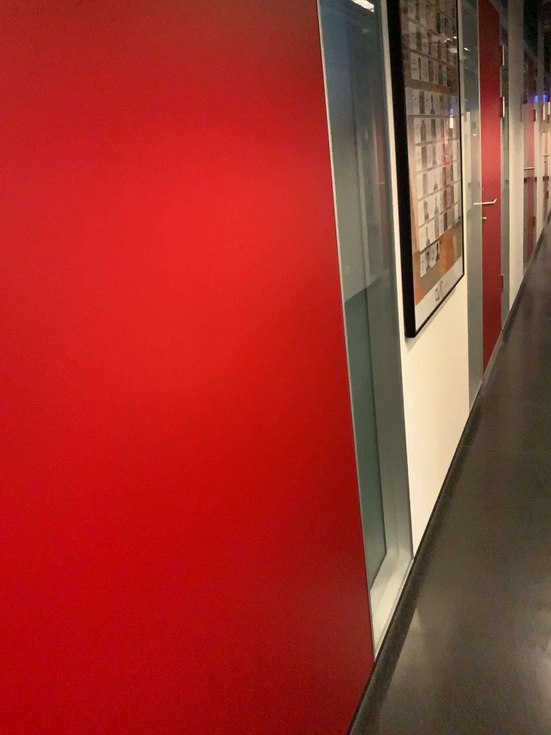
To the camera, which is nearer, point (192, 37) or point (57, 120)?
point (57, 120)

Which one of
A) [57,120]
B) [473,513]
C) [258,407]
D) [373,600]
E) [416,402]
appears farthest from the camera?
[473,513]

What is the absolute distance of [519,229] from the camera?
4.53m

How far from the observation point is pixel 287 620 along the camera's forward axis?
115cm

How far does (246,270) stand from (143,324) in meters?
0.28

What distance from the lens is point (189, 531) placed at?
85 centimetres

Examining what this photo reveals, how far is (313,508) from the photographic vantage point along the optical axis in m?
1.25

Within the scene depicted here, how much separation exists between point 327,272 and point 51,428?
81cm

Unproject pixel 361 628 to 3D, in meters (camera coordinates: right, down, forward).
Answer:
(0.22, 0.67, 1.53)

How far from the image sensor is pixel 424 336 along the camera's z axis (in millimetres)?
2086

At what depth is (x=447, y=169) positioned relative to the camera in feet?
7.86

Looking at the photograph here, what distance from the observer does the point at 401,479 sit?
1.95 metres

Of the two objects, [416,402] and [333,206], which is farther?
[416,402]

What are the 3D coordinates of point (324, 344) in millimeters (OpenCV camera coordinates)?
(106, -32, 1301)

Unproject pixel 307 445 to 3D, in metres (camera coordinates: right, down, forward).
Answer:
(0.07, 0.17, 1.22)

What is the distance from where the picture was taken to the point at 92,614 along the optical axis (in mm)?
675

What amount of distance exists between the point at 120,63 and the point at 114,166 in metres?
0.12

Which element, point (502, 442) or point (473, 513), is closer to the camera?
point (473, 513)

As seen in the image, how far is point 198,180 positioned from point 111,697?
0.66 meters

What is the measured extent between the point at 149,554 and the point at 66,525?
6.3 inches

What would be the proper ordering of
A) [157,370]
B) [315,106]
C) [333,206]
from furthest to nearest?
[333,206]
[315,106]
[157,370]

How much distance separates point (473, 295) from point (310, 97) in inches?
80.8

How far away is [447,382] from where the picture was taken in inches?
99.5
